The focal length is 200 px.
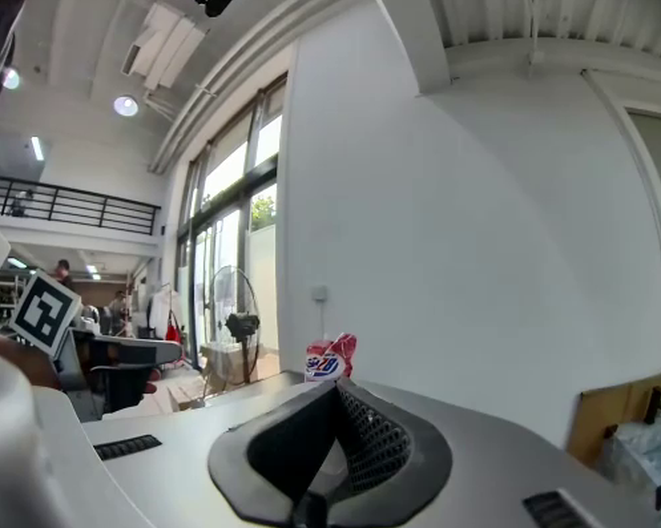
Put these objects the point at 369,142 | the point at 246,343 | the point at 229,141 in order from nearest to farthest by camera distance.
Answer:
the point at 369,142 → the point at 246,343 → the point at 229,141

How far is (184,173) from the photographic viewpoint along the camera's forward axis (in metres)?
3.934

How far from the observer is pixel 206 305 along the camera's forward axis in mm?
2650

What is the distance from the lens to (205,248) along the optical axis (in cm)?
295.7

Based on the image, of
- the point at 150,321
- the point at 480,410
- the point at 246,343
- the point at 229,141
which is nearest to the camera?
the point at 480,410

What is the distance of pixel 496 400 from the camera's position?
601 millimetres

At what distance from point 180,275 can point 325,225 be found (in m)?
3.624

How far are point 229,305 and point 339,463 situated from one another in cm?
237.0

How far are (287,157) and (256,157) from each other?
1255mm

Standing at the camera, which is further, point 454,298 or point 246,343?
point 246,343

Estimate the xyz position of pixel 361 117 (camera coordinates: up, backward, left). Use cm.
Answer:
(98.7, -120.4, -19.7)

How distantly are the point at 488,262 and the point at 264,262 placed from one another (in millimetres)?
1881

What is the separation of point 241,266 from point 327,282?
1.472m

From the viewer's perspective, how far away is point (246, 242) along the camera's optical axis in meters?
2.291

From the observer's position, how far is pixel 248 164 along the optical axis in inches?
95.82

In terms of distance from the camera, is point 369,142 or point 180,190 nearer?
point 369,142

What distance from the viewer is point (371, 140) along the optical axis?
3.741ft

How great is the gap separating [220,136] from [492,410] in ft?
17.180

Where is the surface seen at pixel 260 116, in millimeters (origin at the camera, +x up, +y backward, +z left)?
(2299, -2708, 1086)

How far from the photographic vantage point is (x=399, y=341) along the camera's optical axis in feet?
2.958

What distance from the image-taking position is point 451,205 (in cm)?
85.9

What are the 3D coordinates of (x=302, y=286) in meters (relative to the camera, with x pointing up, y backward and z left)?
(-0.145, -1.285, 0.180)
